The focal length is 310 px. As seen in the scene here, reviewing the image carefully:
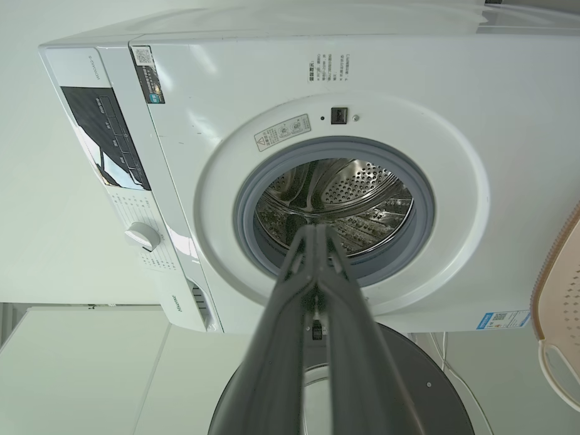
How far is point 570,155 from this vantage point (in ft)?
1.335

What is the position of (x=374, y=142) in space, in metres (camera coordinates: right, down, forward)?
(0.119, -0.108, 0.437)

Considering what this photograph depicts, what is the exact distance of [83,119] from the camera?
426 millimetres

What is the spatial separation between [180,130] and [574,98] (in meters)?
0.509

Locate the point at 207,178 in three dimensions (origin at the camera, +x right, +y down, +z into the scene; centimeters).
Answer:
(-12.4, -5.9, 47.5)

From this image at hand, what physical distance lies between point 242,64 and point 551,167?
1.478 ft

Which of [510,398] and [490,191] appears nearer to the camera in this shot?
[490,191]

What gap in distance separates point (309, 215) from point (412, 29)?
62.7cm

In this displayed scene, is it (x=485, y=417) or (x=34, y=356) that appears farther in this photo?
(x=34, y=356)

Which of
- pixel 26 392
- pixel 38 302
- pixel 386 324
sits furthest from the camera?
pixel 38 302

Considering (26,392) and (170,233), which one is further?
(26,392)

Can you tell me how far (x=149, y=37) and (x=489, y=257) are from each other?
61.6 centimetres

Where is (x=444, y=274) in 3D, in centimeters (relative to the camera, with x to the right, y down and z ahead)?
(29.9, 11.0, 58.1)

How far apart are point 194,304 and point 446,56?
0.614m

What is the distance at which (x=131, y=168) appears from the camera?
1.526 feet

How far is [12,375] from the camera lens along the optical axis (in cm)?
203.1

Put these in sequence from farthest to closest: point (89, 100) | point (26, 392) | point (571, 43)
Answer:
point (26, 392) → point (89, 100) → point (571, 43)

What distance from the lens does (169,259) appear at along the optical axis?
1.915 feet

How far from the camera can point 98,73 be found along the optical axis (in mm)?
383

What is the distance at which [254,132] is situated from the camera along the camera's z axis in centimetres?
43.0

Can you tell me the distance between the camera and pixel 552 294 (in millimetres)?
474

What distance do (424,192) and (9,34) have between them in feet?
4.153

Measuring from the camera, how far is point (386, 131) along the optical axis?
16.54 inches
